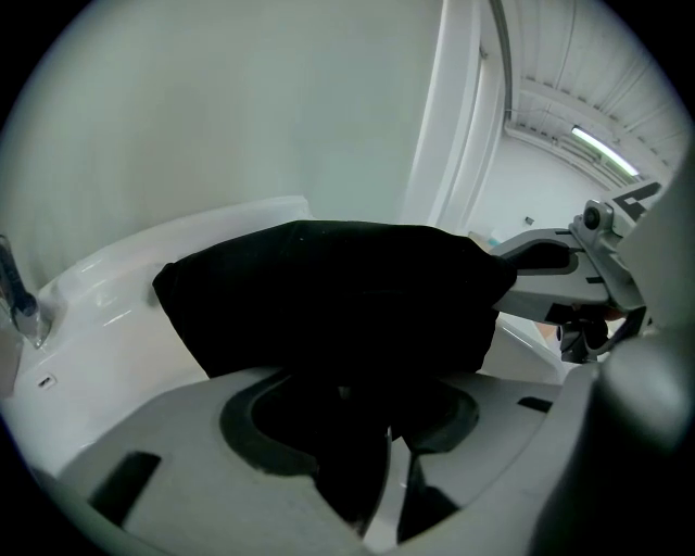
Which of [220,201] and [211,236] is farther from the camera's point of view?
[220,201]

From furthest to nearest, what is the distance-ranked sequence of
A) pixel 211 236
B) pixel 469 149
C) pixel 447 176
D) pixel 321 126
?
pixel 469 149 → pixel 447 176 → pixel 321 126 → pixel 211 236

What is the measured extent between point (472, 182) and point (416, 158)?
3.608ft

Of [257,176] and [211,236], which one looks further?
[257,176]

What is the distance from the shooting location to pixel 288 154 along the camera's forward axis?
14.07 inches

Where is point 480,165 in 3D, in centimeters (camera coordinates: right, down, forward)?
(136.1, -114.1, 120.5)

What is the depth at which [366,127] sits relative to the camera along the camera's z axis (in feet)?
1.53

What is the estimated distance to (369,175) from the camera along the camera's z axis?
0.62m

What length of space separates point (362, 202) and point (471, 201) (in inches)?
62.59

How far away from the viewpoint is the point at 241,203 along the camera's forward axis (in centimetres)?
23.9

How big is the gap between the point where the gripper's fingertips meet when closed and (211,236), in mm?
254

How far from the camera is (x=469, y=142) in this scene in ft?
3.81

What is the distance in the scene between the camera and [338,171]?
0.50 m

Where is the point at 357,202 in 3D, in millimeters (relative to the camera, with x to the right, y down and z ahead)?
(44, -314, 654)

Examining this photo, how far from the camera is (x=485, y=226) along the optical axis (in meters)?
1.61

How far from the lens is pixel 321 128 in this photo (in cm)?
37.3

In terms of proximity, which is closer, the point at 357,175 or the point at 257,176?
the point at 257,176

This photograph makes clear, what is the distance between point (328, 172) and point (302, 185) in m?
0.11

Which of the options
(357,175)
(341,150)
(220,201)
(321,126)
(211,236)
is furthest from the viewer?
(357,175)

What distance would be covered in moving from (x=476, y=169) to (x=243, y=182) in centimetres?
203.4

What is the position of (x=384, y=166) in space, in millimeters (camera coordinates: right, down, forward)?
(171, -501, 652)

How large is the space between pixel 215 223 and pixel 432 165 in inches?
40.83

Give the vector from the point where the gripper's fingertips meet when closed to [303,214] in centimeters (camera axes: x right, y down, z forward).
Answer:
(-9.3, -17.5, 19.1)

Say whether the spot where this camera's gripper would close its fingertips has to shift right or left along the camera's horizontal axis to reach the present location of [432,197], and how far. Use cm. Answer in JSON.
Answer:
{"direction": "right", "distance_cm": 49.0}

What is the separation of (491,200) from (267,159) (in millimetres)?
2313

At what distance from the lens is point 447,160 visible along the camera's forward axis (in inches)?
27.44
